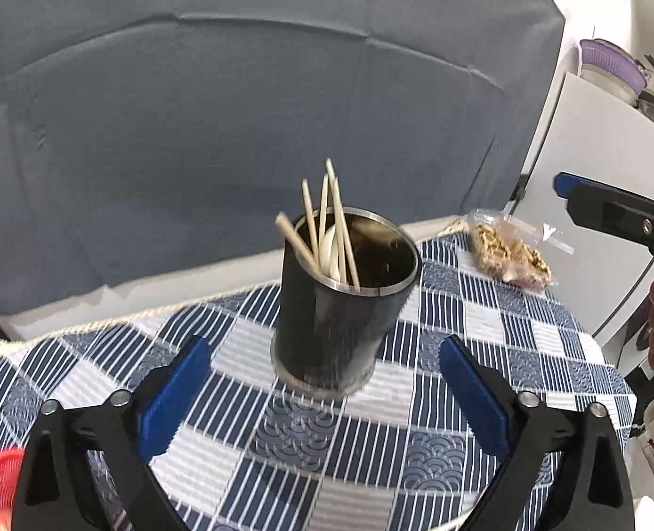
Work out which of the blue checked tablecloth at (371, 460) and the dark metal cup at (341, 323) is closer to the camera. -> The dark metal cup sits closer.
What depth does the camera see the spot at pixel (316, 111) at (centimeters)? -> Roughly 30.0 centimeters from the viewpoint.
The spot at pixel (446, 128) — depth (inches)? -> 16.2 inches.
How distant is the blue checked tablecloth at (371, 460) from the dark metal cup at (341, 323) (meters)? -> The distance is about 0.158 meters.
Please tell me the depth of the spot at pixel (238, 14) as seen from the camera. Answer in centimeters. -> About 18.5 centimeters.
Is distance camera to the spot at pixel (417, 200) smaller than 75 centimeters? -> yes
